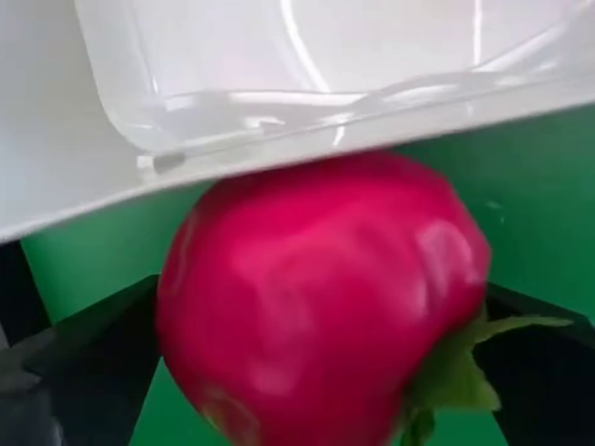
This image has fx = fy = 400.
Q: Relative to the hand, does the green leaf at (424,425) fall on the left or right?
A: Right.
